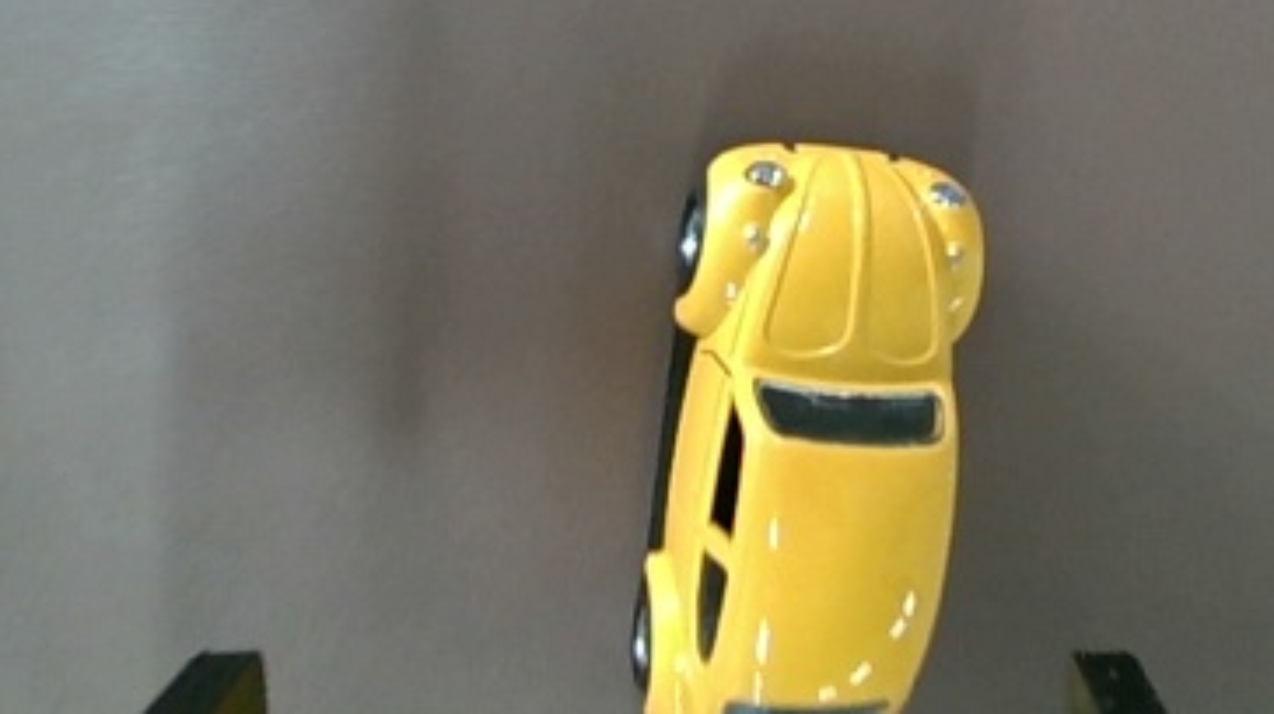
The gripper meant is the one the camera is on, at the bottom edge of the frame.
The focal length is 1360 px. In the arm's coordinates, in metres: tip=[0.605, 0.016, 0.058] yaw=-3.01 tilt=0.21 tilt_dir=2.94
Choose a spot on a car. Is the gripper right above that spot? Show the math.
Car: pixel (803, 470)
Spot straight below the gripper: (615, 479)
Gap right in the picture ≈ 0.025 m
Gap up in the picture ≈ 0.012 m
Picture right, in the arm's axes = (cos(yaw), sin(yaw)) = (cos(-3.01), sin(-3.01)) = (-0.991, -0.131)
Picture up, in the arm's axes = (-sin(yaw), cos(yaw)) = (0.131, -0.991)
Move = gap right * picture right + gap up * picture up = 0.025 * (-0.991, -0.131) + 0.012 * (0.131, -0.991) = (-0.023, -0.015) m
New position = tip + move = (0.605, 0.016) + (-0.023, -0.015) = (0.582, 0.001) m
Distance to move = sqrt((-0.023)^2 + (-0.015)^2) = 0.027 m
Lined up (within 0.02 m)? 0.027 >= 0.02, so no
